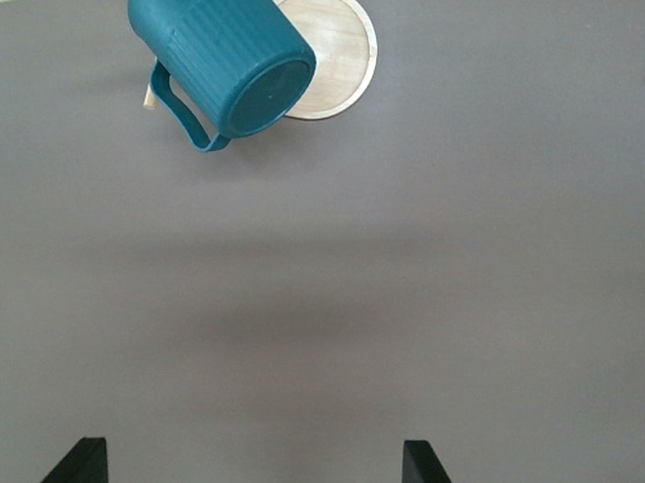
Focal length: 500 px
The distance from the fingertips to the handle at column 191, row 131 is 25.7 centimetres.
